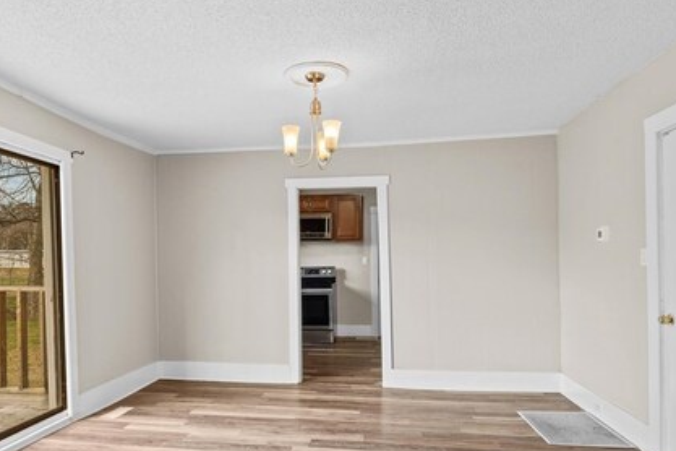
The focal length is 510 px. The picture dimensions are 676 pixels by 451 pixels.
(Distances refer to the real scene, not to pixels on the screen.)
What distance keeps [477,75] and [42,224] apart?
3.22 metres

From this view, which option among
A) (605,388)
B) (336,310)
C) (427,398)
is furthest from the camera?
(336,310)

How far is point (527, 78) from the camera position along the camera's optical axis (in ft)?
11.6

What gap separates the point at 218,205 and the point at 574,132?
131 inches

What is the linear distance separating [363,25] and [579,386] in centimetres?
346

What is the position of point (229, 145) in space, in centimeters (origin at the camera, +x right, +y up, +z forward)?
(-109, 79, 513)

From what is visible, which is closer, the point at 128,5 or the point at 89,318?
the point at 128,5

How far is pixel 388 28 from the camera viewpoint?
8.82 feet

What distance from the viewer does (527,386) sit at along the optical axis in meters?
4.82

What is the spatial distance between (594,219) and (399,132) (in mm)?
1750

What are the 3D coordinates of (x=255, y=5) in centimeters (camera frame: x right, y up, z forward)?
(-38, 99, 240)

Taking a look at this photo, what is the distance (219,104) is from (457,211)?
2.48m

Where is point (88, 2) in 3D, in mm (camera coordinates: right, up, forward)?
(-1118, 988, 2296)

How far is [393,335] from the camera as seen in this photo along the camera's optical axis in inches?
197

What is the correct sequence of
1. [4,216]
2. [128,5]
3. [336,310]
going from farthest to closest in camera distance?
[336,310], [4,216], [128,5]

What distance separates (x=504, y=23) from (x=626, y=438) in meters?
2.77

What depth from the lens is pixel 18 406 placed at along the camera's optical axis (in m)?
3.38

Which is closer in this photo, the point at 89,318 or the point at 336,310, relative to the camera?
the point at 89,318

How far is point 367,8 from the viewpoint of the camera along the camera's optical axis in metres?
2.48

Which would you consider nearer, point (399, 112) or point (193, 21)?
point (193, 21)

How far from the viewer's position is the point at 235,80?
10.9 feet

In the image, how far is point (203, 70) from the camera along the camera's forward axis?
124 inches

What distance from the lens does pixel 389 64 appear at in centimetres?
315
